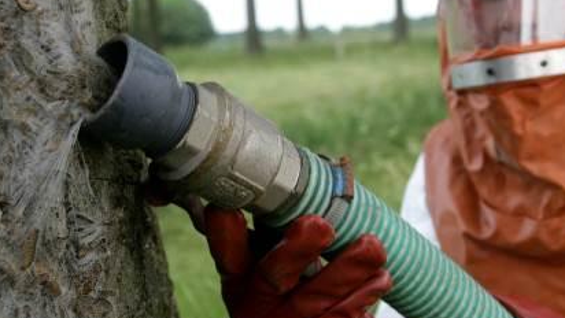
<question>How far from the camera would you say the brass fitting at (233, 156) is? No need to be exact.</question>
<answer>88 cm.</answer>
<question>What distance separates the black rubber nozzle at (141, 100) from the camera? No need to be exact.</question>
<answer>84 cm.</answer>
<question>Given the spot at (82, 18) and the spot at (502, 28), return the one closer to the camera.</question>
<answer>The spot at (82, 18).</answer>
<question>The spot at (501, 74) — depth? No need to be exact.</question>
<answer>118 cm.</answer>
